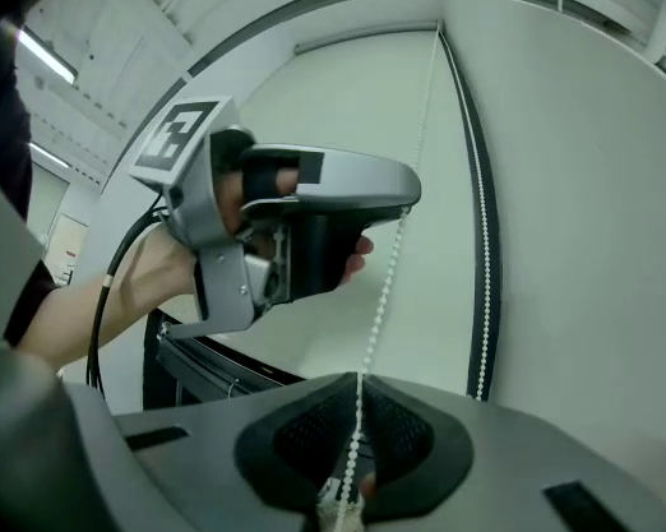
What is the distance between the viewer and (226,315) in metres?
0.130

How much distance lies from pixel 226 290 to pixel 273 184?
0.263 ft

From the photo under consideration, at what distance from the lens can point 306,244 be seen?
0.152 metres

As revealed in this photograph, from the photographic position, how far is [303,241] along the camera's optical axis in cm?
15.2

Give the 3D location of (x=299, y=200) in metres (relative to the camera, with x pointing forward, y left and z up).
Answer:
(0.119, 0.022, 0.041)

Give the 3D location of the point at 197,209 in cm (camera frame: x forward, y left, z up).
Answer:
(11.7, 9.3, 3.8)

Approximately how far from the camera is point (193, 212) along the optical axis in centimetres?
11.8

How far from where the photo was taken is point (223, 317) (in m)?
0.130

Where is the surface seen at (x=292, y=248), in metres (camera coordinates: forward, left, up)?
(0.153, 0.032, 0.014)

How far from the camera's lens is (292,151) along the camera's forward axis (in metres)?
0.115

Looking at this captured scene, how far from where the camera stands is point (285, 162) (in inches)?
4.68

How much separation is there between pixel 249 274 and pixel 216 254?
0.098 feet

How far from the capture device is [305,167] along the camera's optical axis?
11.6 centimetres

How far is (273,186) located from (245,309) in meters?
0.085

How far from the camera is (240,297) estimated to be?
0.130 meters

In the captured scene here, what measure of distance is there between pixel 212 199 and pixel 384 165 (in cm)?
11.5
